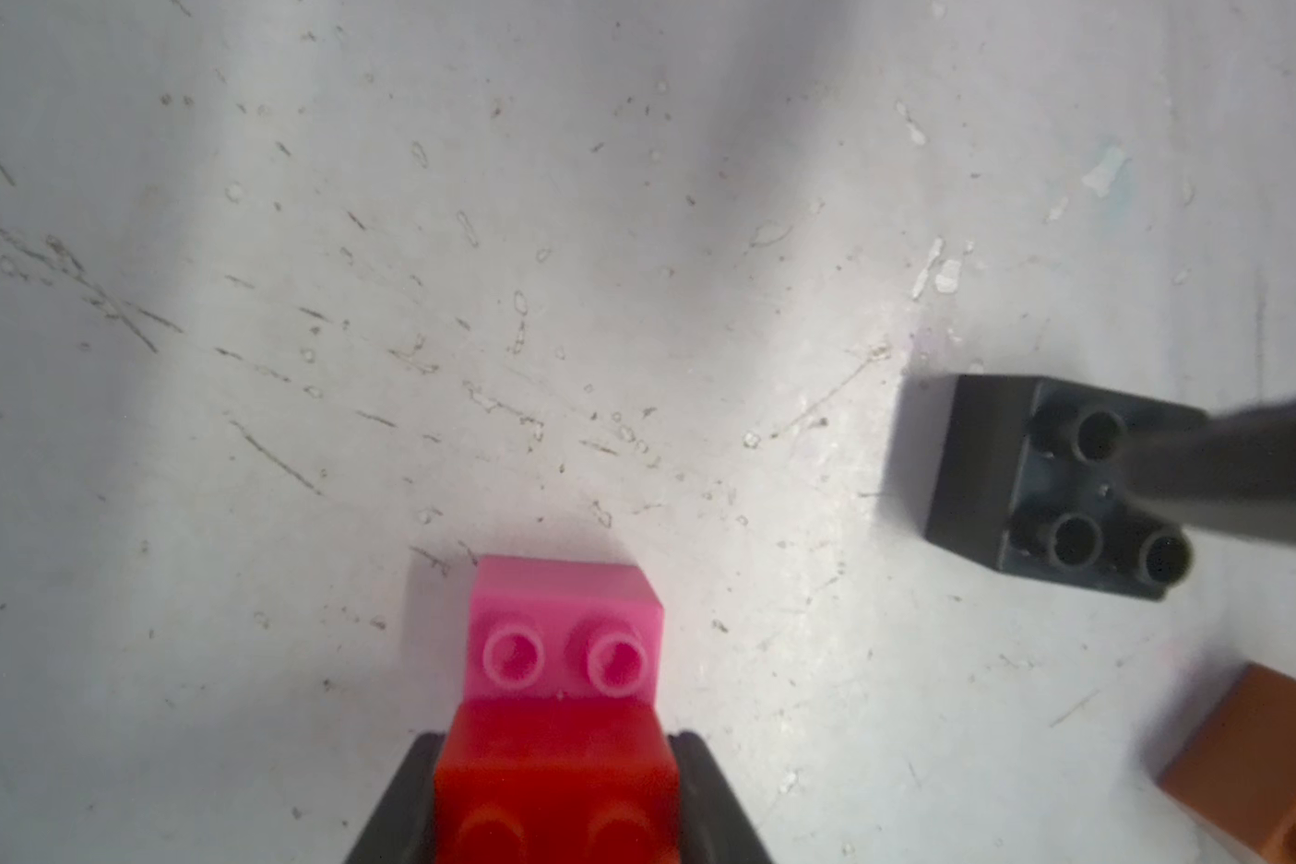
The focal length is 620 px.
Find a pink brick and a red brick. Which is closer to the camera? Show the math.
Pink brick: pixel (562, 631), depth ≈ 9.8 cm
Red brick: pixel (555, 830), depth ≈ 7.6 cm
Depths: 7.6 < 9.8
Closer to the camera: red brick
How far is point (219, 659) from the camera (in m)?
0.116
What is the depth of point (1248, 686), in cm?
12.6
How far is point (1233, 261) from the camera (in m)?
0.122
